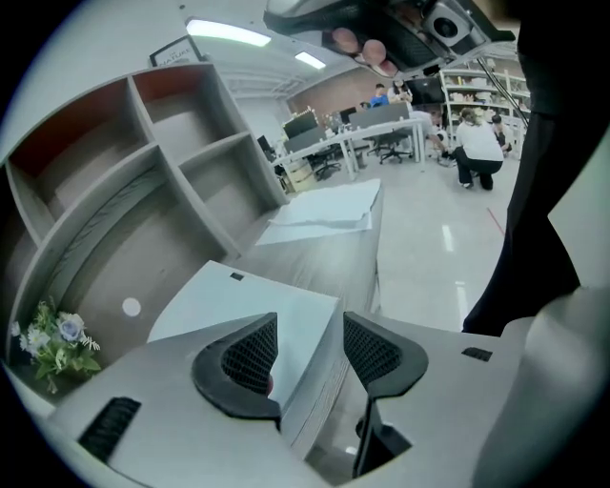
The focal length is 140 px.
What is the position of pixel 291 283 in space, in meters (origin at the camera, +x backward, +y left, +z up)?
(-0.233, 0.030, -0.067)

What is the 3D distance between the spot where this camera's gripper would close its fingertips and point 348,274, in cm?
10.6

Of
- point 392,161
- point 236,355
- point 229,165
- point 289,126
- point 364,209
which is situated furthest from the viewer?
point 392,161

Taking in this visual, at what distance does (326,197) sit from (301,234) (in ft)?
0.516

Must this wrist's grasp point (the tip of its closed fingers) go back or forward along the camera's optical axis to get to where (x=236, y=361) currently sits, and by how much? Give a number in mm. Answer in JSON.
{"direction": "back", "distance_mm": 50}

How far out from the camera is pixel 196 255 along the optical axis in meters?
0.368

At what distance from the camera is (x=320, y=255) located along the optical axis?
252mm

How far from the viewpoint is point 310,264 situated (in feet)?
0.811

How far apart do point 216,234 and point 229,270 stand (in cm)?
16.4

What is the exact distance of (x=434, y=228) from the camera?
38.52 inches

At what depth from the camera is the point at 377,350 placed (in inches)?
2.73

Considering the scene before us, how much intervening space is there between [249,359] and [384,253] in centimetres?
115.5

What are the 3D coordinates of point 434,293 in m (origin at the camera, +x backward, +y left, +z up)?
(-0.671, -0.743, -0.298)

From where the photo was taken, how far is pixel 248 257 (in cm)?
34.7

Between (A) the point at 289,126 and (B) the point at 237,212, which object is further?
(A) the point at 289,126

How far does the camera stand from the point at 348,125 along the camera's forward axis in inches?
73.17

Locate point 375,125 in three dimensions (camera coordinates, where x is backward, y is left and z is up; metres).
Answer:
(-1.539, -0.901, 1.611)

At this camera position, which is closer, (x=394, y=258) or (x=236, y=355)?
(x=236, y=355)

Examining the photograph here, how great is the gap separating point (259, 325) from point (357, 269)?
0.156m

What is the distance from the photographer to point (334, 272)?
0.709 ft

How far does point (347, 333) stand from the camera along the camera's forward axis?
101 mm

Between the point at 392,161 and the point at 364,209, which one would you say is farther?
the point at 392,161

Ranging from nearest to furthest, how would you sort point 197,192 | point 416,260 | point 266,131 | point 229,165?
point 197,192 → point 229,165 → point 416,260 → point 266,131

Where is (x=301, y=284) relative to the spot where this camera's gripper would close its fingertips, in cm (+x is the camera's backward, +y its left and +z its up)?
(-11.3, 2.0, -1.2)

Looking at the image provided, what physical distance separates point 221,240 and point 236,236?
4.58 inches

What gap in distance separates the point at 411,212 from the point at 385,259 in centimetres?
65.0

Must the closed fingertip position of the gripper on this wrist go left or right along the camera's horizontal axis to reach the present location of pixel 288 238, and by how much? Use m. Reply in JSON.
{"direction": "left", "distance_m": 0.057}
